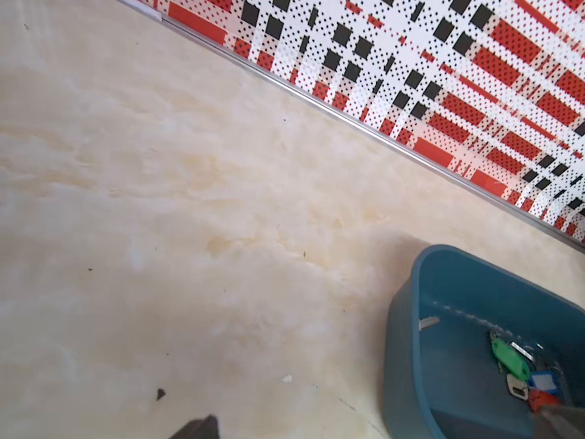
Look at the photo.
Estimate how far from the lens the spot at (240, 196) is. Answer: around 327 millimetres
How far are the spot at (529, 81) and the spot at (240, 196) from each other? Answer: around 407 millimetres
Pick the farther one: the spot at (73, 323) or the spot at (29, 15). Answer: the spot at (29, 15)
